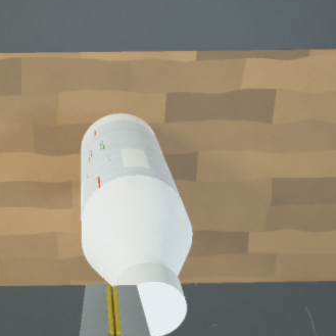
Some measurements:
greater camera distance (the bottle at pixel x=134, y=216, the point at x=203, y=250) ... point at x=203, y=250
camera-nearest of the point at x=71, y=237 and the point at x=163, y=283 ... point at x=163, y=283
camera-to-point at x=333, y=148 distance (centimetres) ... 38.7
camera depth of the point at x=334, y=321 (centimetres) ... 46.6
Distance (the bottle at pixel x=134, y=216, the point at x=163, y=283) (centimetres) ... 4.1
